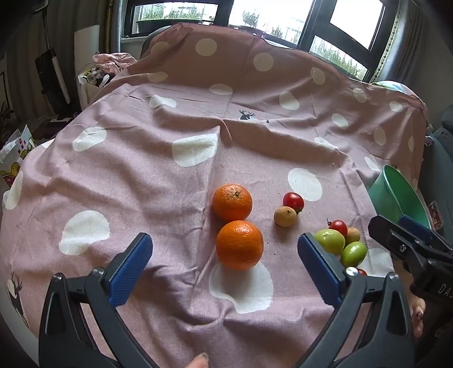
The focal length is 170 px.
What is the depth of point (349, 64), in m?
0.903
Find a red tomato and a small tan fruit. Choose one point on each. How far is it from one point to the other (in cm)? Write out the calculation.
Red tomato: at (291, 199), depth: about 21.0 cm
Small tan fruit: at (285, 216), depth: about 19.1 cm
Offset across the image: about 2.3 cm
Depth offset = 21.0 - 19.1 = 1.9 cm
Straight-line distance = sqrt(offset across the image^2 + depth offset^2) = sqrt(2.3^2 + 1.9^2) = 3.0 cm
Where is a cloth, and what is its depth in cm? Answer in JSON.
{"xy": [219, 106], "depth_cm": 37.2}
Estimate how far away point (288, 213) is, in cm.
19.2
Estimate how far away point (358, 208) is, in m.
0.228
